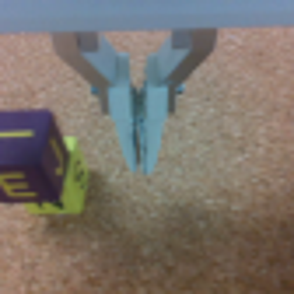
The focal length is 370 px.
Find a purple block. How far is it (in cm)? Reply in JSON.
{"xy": [33, 155], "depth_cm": 17.6}
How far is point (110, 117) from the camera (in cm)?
28.1
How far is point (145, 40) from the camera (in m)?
0.337
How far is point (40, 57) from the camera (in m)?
0.332
